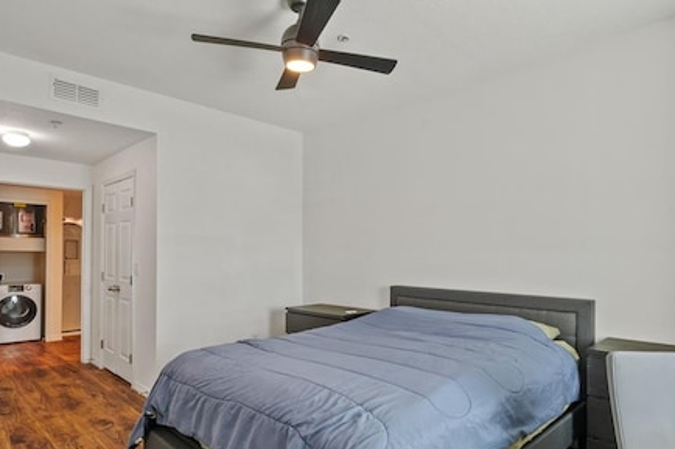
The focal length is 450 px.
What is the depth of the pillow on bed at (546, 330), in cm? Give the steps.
Endpoints: (529, 320), (560, 332)
Physical size ≈ 22.2 cm
Size in the image = √((560 - 529)² + (332 - 320)²) = 33 px
Depth = focal length · physical size / size in the image = 450 · 22.2 / 33 = 302.7 cm
